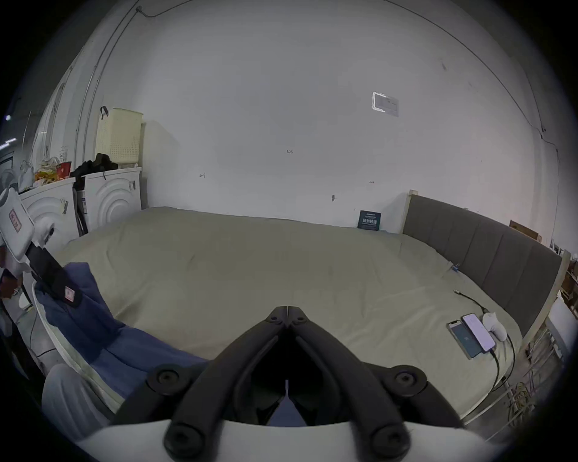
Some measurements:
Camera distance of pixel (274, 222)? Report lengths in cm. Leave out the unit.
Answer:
107.1
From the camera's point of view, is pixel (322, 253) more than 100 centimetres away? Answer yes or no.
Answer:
No.
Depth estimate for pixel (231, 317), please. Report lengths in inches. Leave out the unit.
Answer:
13.3
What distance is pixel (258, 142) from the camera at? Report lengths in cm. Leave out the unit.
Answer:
108.2
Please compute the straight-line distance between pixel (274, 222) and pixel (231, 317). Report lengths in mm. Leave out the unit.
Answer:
772
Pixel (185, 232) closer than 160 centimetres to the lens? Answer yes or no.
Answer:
Yes.
